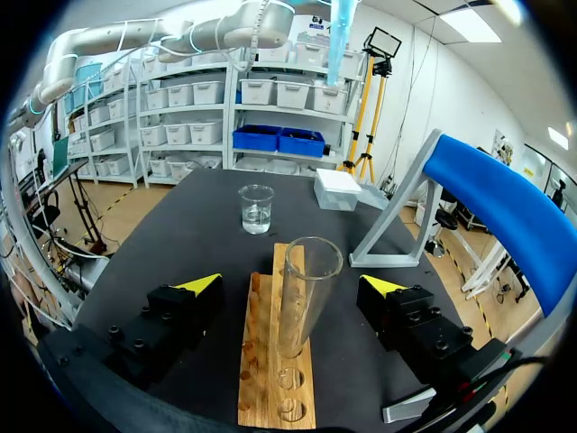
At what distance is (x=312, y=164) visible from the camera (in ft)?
6.896

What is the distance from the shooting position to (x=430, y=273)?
0.319 metres

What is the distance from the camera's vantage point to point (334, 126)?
6.733 feet

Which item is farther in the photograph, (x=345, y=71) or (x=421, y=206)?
(x=421, y=206)

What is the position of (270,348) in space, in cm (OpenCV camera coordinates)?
(-1.8, 11.7, 13.0)

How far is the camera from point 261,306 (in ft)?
0.758

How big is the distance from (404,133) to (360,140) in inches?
26.94

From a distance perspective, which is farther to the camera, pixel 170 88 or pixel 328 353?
pixel 170 88

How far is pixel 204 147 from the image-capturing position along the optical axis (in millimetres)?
1675

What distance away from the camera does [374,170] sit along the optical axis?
235.1 cm

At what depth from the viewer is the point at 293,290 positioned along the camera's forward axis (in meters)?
0.072

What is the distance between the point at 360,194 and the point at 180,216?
1.556 feet

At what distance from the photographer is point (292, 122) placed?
2051 mm

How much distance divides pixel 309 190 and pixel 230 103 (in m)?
1.419

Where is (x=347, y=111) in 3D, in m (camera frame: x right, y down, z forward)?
(0.608, -1.094, 1.832)

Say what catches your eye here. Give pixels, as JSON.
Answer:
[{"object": "rack", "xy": [270, 397]}]

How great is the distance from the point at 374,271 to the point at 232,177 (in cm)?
50.6

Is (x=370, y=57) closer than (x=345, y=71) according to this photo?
Yes
